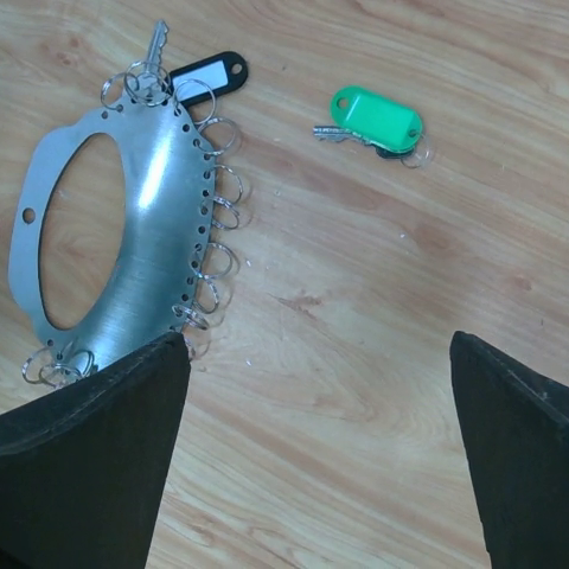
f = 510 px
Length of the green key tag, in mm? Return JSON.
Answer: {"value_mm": 48}
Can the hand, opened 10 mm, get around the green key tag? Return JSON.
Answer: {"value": false}
